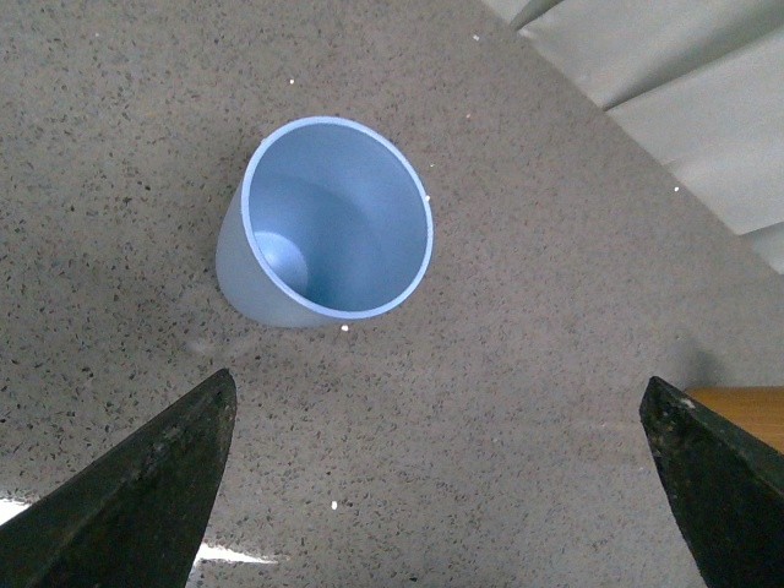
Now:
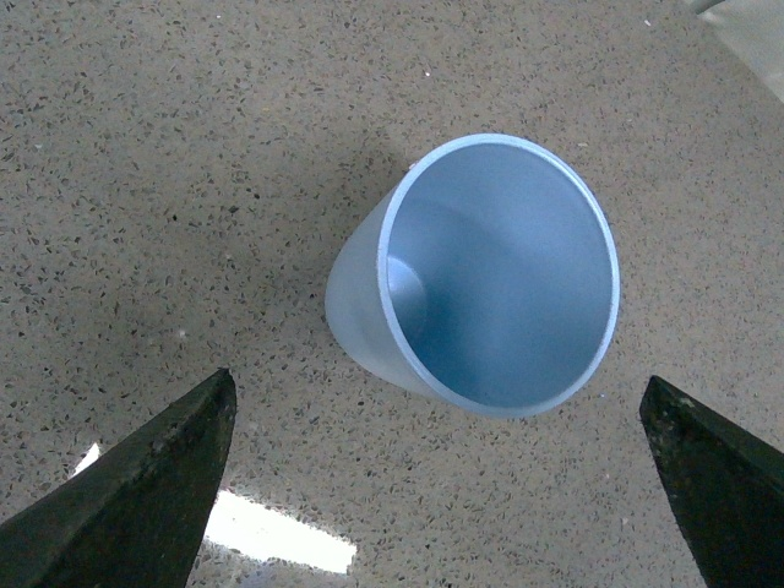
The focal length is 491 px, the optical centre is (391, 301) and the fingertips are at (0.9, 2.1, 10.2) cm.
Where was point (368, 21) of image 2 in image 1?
[234, 38]
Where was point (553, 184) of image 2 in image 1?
[377, 154]
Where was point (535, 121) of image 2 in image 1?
[389, 118]
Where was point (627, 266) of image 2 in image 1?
[477, 233]
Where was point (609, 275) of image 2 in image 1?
[426, 227]
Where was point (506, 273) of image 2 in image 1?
[360, 235]
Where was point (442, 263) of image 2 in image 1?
[312, 232]
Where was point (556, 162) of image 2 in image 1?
[375, 136]
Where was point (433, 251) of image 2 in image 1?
[303, 223]
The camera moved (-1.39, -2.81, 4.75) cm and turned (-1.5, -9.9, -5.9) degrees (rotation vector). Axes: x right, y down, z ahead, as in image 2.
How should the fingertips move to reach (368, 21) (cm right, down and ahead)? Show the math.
In image 1: (234, 38)
Lens distortion: small
Corrected for the turn = (234, 38) rotated by (1.5, 9.9, 5.9) degrees = (349, 20)
Disparity in x = 349 - 368 = -19 px
Pixels from centre = 349 - 391 = -42 px
Depth = (focal length × move right - pixels from centre × move ahead) / disparity = (491 × (-1.39) - (-42) × 4.75) / (-19) = (-682.49 - (-199.5)) / (-19) = -482.99 / (-19) = 25.4 cm
Right of the camera ≈ -1.2 cm
Down from the camera ≈ -14.7 cm
Offset = (right, down, depth) - fingertips = (-1.2, -14.7, 25.4) - (0.9, 2.1, 10.2) = (-2.1, -16.8, 15.2) cm
Is that point where the fingertips would close? no
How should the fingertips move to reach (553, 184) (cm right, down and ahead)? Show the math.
In image 1: (377, 154)
Lens distortion: small
Corrected for the turn = (377, 154) rotated by (1.5, 9.9, 5.9) degrees = (479, 142)
Disparity in x = 479 - 553 = -74 px
Pixels from centre = 479 - 391 = 88 px
Depth = (focal length × move right - pixels from centre × move ahead) / disparity = (491 × (-1.39) - 88 × 4.75) / (-74) = (-682.49 - 418) / (-74) = -1100.49 / (-74) = 14.9 cm
Right of the camera = (x - centre x) × depth / focal length = (553 - 391) × 14.9 / 491 = 4.9 cm
Down from the camera = (y - centre y) × depth / focal length = (184 - 301) × 14.9 / 491 = -3.6 cm
Offset = (right, down, depth) - fingertips = (4.9, -3.6, 14.9) - (0.9, 2.1, 10.2) = (4.0, -5.7, 4.7) cm
Is that point where the fingertips would close? no
